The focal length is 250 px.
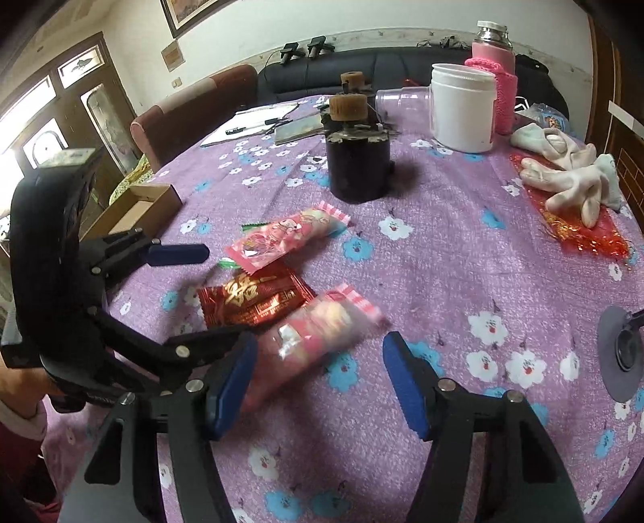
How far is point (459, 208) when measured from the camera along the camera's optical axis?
17.2 cm

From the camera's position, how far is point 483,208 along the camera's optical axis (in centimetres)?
15.7

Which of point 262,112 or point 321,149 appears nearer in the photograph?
point 321,149

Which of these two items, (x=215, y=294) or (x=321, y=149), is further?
(x=321, y=149)

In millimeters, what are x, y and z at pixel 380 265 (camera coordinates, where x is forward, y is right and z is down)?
(172, 43, -4)

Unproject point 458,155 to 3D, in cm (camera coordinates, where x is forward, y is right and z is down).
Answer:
(24.1, 16.6, -13.9)

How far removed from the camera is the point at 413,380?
0.075 meters

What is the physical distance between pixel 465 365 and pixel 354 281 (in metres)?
0.092

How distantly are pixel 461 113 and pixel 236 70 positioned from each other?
5.927 ft

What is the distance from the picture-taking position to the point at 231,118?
1352mm

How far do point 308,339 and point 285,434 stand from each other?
0.058 metres

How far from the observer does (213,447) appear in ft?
0.372

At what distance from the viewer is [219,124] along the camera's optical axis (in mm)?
1304

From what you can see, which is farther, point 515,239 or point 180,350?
point 515,239

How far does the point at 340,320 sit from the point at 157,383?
10.4 centimetres

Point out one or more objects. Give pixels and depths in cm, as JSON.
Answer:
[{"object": "open cardboard box", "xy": [139, 209], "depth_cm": 35.2}, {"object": "purple flowered tablecloth", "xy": [463, 250], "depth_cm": 16.1}]

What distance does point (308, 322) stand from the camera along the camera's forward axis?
134mm

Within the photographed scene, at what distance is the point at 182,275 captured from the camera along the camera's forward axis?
0.703 feet
